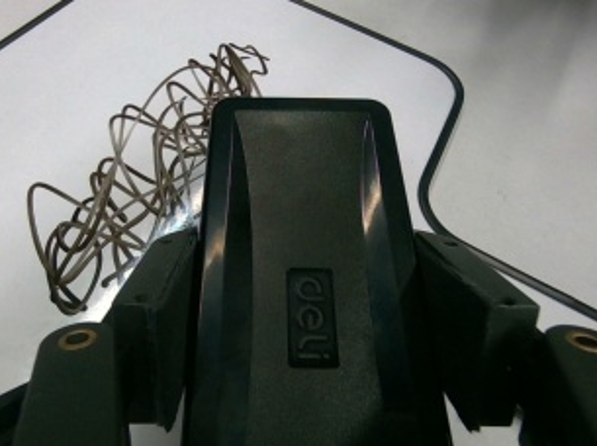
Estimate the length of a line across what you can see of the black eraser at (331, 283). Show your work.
Actual span ≈ 4.0 cm
Edges: (202, 282), (415, 284)
Apparent span = √((415 − 202)² + (284 − 282)²) = 213 px
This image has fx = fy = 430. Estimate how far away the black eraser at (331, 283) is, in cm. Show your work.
Depth = focal length × actual span ÷ apparent span = 430 × 4.0 ÷ 213 = 8.1 cm
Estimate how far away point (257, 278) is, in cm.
7.9
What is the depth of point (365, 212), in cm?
8.8
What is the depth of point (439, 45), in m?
0.193
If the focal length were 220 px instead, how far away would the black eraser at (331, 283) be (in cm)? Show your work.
Depth = focal length × actual span ÷ apparent span = 220 × 4.0 ÷ 213 = 4.1 cm
